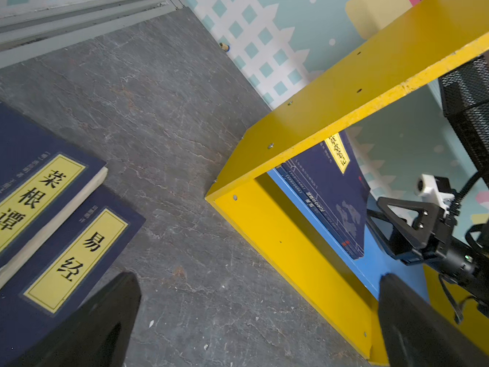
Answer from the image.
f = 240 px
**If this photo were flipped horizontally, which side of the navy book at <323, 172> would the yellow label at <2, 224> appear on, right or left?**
Right.

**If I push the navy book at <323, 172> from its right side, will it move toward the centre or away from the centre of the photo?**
Toward the centre.

